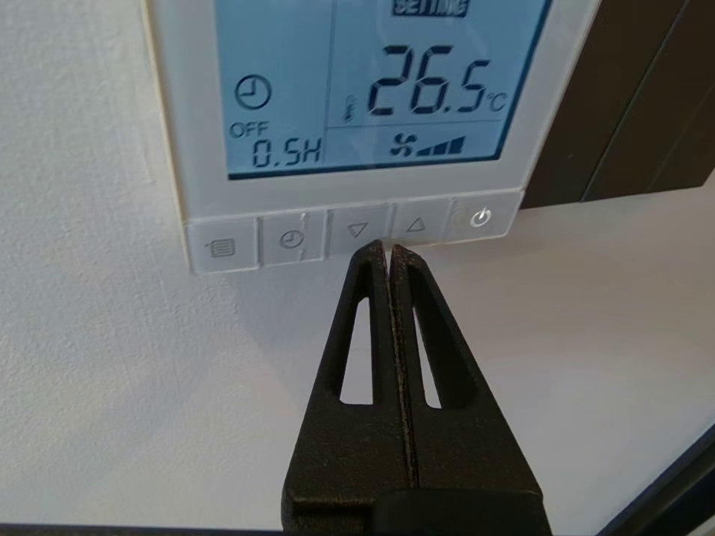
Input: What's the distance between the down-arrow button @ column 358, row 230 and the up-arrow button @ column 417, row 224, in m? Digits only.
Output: 0.016
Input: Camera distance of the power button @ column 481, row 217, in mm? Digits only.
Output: 129
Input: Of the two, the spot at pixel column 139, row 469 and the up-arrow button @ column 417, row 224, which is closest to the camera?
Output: up-arrow button @ column 417, row 224
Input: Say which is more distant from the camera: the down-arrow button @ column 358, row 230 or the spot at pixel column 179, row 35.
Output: down-arrow button @ column 358, row 230
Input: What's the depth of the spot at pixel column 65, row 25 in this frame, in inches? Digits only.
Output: 3.5
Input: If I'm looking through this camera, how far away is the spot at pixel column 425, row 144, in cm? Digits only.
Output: 11.0
